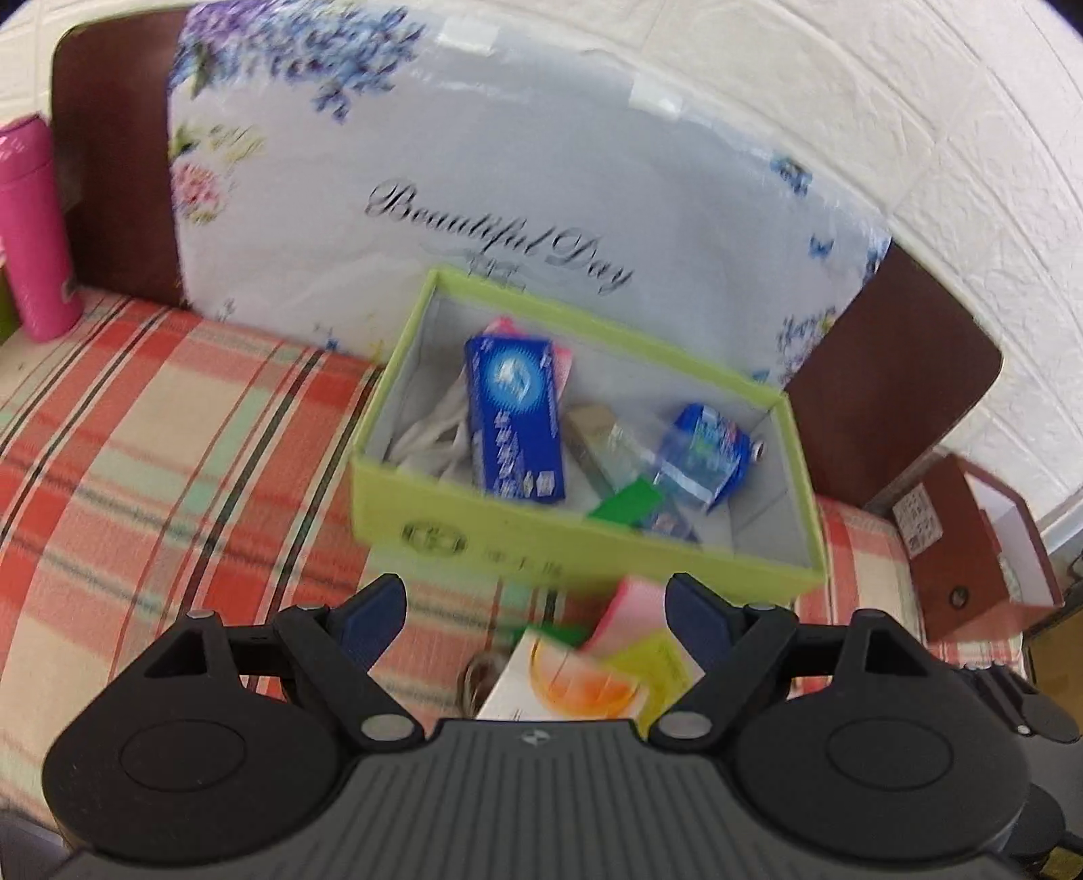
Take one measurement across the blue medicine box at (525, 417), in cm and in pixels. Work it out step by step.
True size ≈ 5.9 cm
Opposite edges: (464, 421), (559, 415)
Apparent size = sqrt((559 - 464)^2 + (421 - 415)^2) = 95 px
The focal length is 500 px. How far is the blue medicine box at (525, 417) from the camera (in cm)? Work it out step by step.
Depth = focal length * true size / apparent size = 500 * 5.9 / 95 = 31.1 cm
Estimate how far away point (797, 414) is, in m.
0.375
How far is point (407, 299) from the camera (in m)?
0.325
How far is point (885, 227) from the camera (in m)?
0.251
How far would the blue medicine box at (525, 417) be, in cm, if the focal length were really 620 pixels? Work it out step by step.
Depth = focal length * true size / apparent size = 620 * 5.9 / 95 = 38.5 cm
